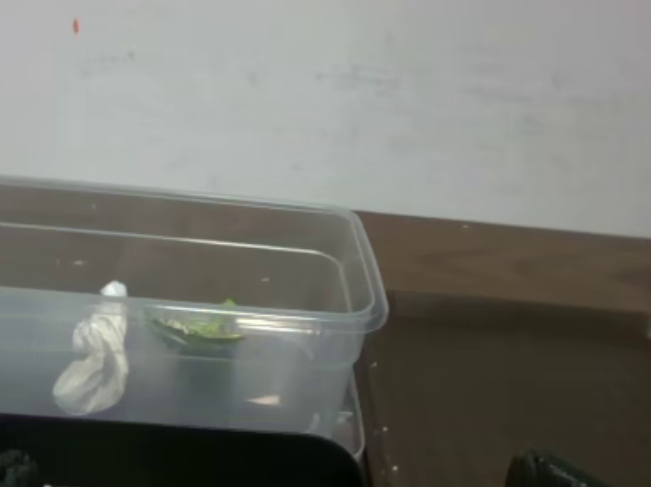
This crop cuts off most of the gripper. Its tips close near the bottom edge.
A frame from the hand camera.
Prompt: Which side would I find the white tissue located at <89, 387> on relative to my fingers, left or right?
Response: Left.

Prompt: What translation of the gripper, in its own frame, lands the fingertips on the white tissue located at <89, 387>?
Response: Left by 9.1 centimetres, down by 9.1 centimetres, forward by 15.1 centimetres.

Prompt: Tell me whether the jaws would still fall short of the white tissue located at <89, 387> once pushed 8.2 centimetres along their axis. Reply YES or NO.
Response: YES.

